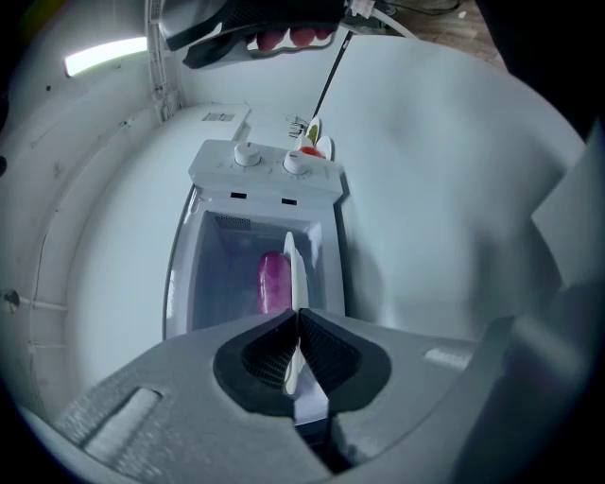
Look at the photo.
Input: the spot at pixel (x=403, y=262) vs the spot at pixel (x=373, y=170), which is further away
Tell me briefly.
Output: I think the spot at pixel (x=373, y=170).
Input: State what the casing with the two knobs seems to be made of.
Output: The casing seems to be made of pale plastic.
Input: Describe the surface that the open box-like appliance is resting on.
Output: It is resting on a plain, smooth, pale surface.
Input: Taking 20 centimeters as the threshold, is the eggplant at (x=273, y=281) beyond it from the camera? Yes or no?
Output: No.
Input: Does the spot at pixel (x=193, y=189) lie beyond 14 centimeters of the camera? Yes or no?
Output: Yes.
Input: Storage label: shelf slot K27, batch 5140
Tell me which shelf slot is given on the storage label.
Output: The label gives shelf slot K27.
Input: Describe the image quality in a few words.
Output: Wide-angle distortion, slightly soft focus
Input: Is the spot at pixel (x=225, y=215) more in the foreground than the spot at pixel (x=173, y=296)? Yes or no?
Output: No.
